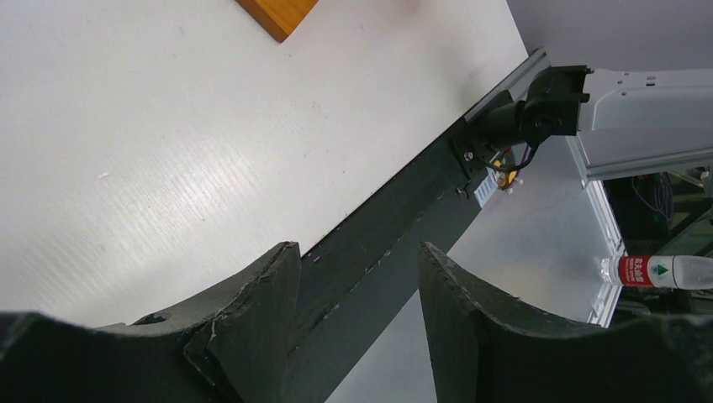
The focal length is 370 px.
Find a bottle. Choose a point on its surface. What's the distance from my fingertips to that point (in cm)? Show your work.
Where the fingertips would meet: pixel (358, 250), depth ≈ 14.9 cm
Bottle: pixel (672, 272), depth ≈ 70.2 cm
Forward = object depth − fingertip depth = 70.2 − 14.9 = 55.3 cm
Right of the fingertips ≈ 60.8 cm
Down from the fingertips ≈ 11.3 cm
Total distance = √(forward² + right² + down²) = √(55.3² + 60.8² + 11.3²) = 83.0 cm
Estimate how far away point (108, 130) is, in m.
0.27
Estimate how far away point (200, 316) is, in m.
0.07
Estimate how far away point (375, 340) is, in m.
0.40
